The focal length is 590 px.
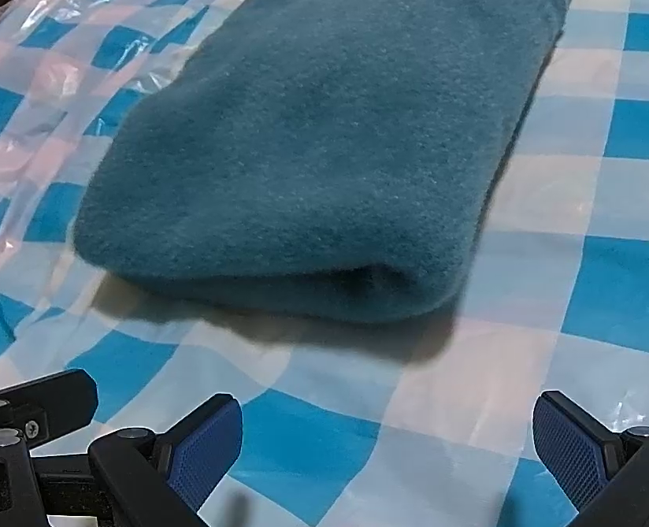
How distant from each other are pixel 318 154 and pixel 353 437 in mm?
118

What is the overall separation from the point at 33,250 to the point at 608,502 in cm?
43.6

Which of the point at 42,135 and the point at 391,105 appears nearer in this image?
the point at 391,105

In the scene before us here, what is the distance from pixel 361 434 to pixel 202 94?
0.189 m

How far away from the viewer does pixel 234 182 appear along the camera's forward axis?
0.878 ft

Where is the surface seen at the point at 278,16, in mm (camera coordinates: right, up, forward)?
(-31, 149, 337)

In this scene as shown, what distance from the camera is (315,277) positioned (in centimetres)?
24.3

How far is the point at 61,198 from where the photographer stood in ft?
1.438

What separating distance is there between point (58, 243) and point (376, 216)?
296 mm

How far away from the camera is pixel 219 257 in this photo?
0.823 ft

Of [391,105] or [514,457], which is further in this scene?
[391,105]

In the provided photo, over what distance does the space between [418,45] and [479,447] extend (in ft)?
0.575

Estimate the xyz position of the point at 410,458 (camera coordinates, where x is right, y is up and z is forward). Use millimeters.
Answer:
(30, -70, 203)

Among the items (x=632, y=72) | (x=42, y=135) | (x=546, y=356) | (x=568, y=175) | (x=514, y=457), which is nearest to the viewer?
(x=514, y=457)

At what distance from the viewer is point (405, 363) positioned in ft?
0.759

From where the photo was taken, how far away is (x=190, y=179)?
0.922ft

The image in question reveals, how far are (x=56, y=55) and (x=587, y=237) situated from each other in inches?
21.76

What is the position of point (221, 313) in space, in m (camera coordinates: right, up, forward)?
(-0.050, -0.024, 0.284)

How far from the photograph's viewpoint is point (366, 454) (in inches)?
8.28

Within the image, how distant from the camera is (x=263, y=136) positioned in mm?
276

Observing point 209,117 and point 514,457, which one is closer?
point 514,457

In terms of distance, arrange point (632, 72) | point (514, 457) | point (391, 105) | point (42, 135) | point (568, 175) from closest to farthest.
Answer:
point (514, 457), point (391, 105), point (568, 175), point (632, 72), point (42, 135)

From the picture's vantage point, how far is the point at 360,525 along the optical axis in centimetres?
19.1
